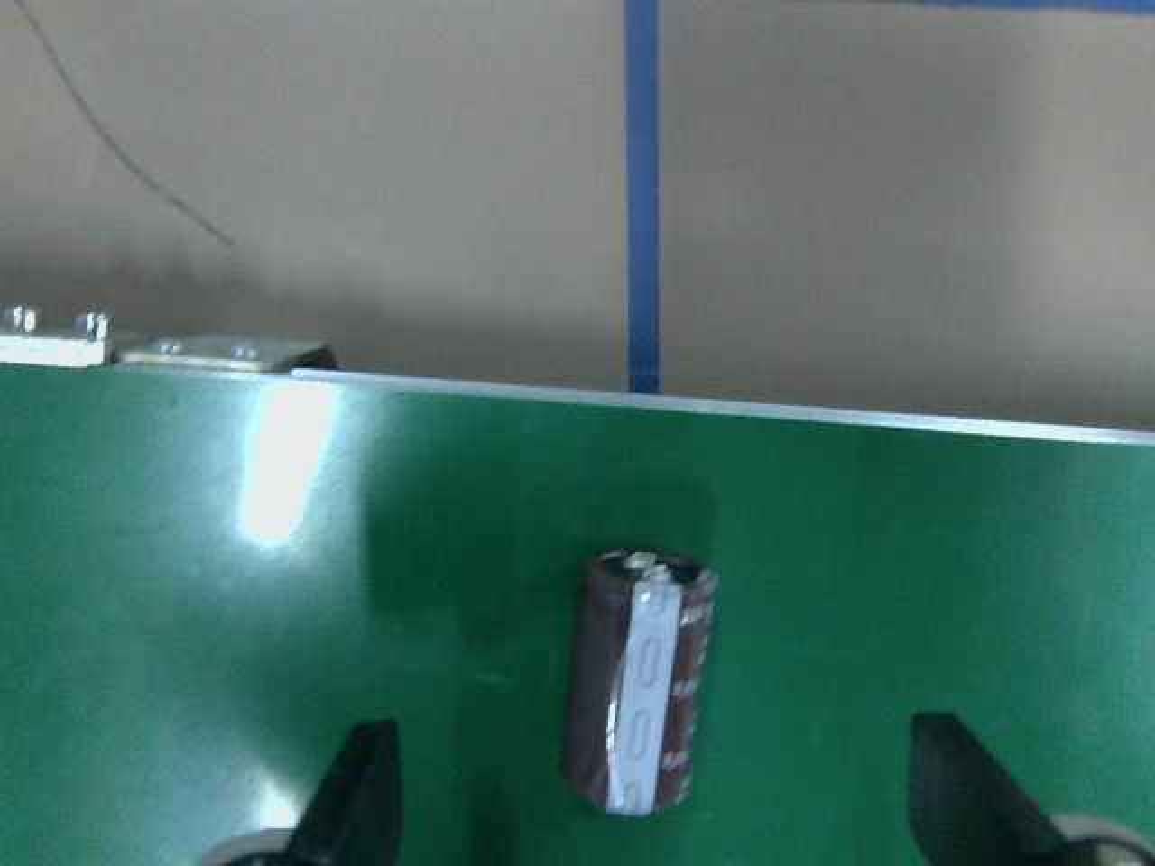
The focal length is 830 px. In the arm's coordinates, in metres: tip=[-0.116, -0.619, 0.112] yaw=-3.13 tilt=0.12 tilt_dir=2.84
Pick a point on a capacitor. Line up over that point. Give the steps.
Capacitor: pixel (646, 608)
Where the gripper would land: (623, 675)
Gap right in the picture ~ 0.005 m
Gap up in the picture ~ 0.016 m
Picture right, in the arm's axes = (cos(yaw), sin(yaw)) = (cos(-3.13), sin(-3.13)) = (-1.000, -0.012)
Picture up, in the arm's axes = (-sin(yaw), cos(yaw)) = (0.012, -1.000)
Move = gap right * picture right + gap up * picture up = 0.005 * (-1.000, -0.012) + 0.016 * (0.012, -1.000) = (-0.005, -0.016) m
New position = tip + move = (-0.116, -0.619) + (-0.005, -0.016) = (-0.121, -0.635) m
Length of the move = sqrt((-0.005)**2 + (-0.016)**2) = 0.017 m
Lined up to begin with (within 0.02 m)? 0.017 < 0.02, so yes
